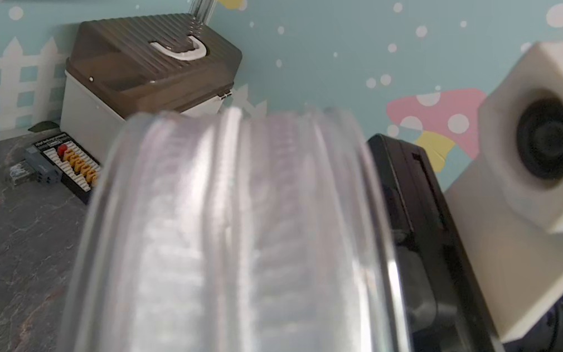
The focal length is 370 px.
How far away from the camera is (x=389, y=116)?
2.357 feet

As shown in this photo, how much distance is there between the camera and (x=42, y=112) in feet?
2.23

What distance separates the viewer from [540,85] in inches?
3.71

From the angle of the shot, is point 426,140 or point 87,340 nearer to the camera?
point 87,340

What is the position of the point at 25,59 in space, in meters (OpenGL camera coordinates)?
(-0.434, 0.184, -0.584)

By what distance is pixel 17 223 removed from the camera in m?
0.52

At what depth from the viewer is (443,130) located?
68.2 centimetres

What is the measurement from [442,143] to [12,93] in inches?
29.96

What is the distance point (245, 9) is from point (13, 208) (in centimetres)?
57.2

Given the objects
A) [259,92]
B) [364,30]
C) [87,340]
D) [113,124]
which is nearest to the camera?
[87,340]

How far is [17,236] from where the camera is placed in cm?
50.7

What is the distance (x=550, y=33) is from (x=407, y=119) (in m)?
0.23

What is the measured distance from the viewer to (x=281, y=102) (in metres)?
0.82

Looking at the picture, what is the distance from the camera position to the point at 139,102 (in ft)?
1.89

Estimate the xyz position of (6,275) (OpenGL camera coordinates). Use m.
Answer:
(-0.359, -0.120, -0.467)

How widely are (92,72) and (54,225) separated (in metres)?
0.23

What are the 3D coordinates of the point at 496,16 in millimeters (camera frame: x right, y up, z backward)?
(332, 234, -596)

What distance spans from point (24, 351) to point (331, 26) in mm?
678

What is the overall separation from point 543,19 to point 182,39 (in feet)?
1.95

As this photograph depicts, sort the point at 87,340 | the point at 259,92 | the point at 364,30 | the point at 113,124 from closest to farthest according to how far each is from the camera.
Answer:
the point at 87,340, the point at 113,124, the point at 364,30, the point at 259,92

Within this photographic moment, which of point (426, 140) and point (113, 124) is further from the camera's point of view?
point (426, 140)

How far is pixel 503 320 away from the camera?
0.13 m
